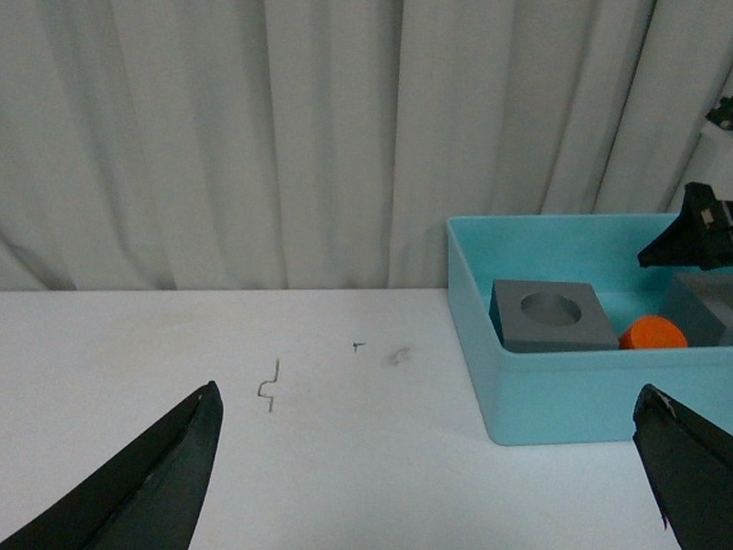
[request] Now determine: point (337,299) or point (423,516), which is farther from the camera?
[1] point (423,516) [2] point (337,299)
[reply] [2] point (337,299)
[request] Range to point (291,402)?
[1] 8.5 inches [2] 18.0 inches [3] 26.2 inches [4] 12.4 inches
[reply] [2] 18.0 inches
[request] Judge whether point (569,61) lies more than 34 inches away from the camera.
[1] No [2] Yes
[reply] [1] No
